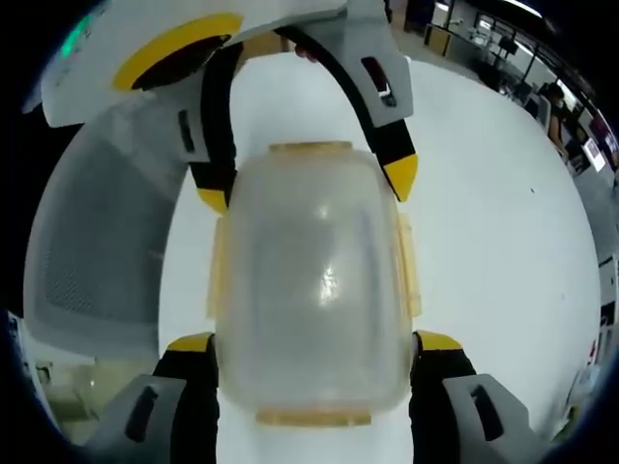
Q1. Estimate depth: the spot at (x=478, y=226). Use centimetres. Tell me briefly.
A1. The spot at (x=478, y=226) lies at roughly 18.9cm from the camera.

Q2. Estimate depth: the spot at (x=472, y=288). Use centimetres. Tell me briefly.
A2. The spot at (x=472, y=288) lies at roughly 16.5cm from the camera.

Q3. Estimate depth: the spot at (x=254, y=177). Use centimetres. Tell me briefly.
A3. The spot at (x=254, y=177) lies at roughly 11.9cm from the camera.

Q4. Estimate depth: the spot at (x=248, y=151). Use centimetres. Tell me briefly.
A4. The spot at (x=248, y=151) lies at roughly 23.8cm from the camera.

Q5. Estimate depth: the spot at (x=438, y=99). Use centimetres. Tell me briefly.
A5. The spot at (x=438, y=99) lies at roughly 29.2cm from the camera.

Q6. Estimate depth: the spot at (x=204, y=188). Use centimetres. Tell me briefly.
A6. The spot at (x=204, y=188) lies at roughly 11.4cm from the camera.

